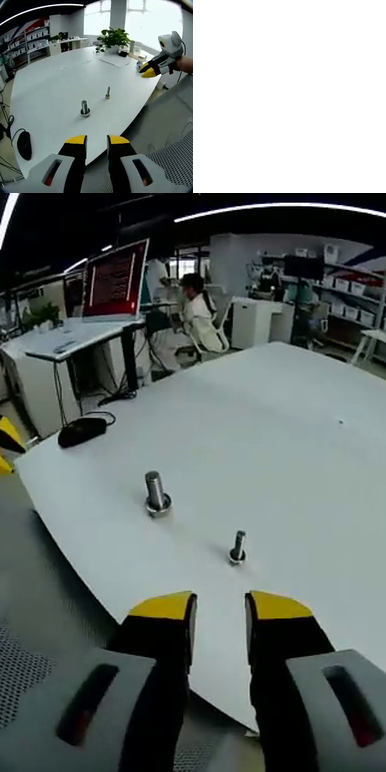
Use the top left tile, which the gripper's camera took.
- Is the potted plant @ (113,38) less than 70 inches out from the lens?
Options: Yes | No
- Yes
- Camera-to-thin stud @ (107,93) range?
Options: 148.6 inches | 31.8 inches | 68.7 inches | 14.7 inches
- 14.7 inches
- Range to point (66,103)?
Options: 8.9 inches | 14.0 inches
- 14.0 inches
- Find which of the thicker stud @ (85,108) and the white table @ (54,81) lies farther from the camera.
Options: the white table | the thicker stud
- the white table
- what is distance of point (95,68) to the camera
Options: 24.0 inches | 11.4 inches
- 24.0 inches
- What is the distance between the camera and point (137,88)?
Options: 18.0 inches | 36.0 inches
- 18.0 inches
